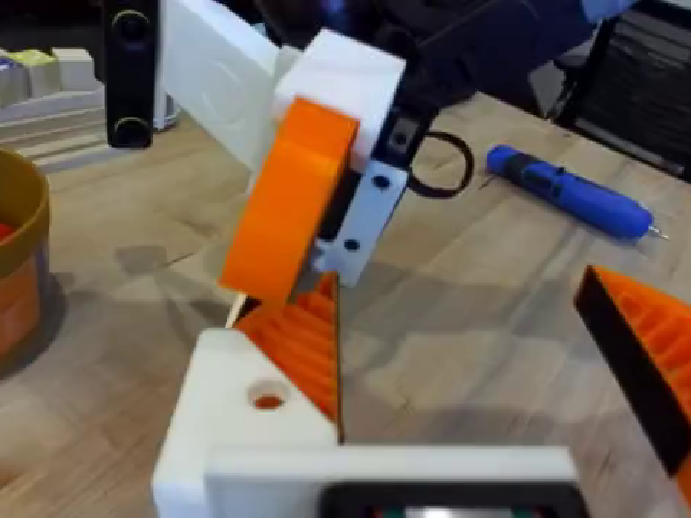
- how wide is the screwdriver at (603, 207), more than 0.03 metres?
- Yes.
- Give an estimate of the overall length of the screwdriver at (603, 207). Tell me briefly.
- At its longest, the screwdriver at (603, 207) measures roughly 0.239 metres.
